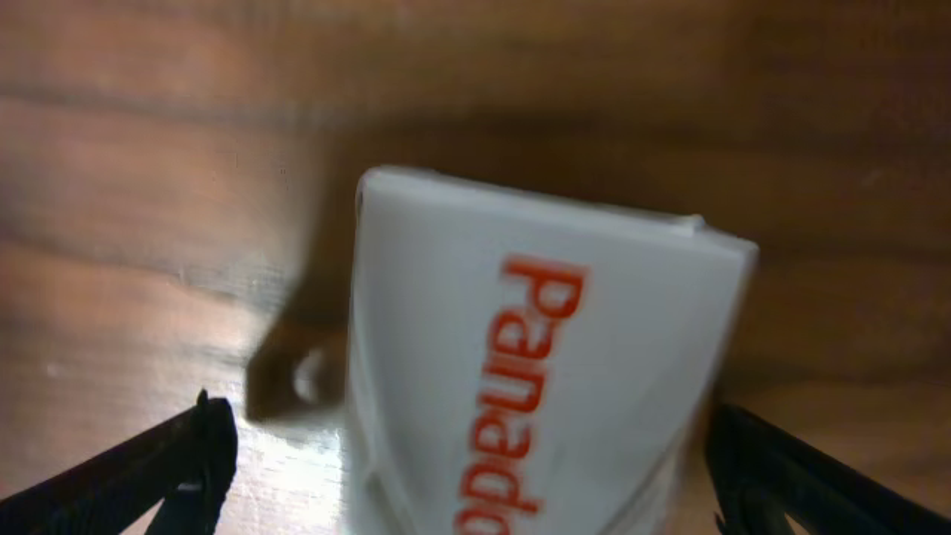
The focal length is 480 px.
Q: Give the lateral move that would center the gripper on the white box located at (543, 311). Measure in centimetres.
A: Looks like 1.0 cm right.
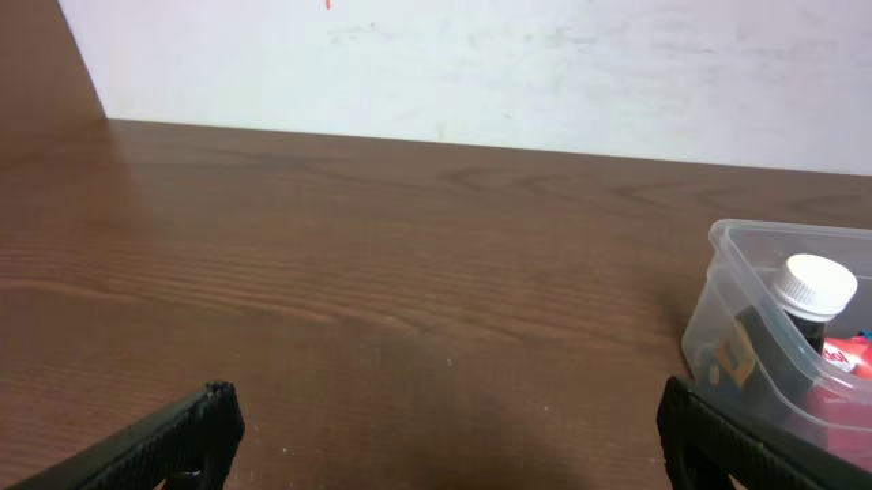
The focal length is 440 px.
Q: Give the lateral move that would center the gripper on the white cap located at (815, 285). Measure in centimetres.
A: Looks like 17.3 cm right.
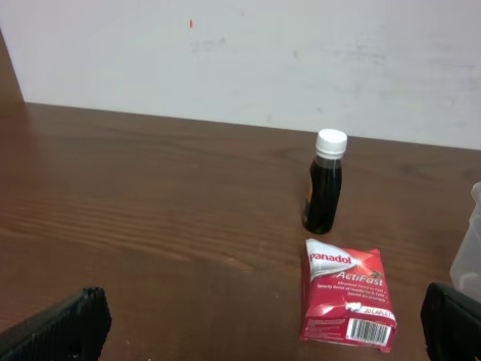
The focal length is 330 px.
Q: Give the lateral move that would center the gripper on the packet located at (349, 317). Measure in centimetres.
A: Looks like 7.0 cm right.
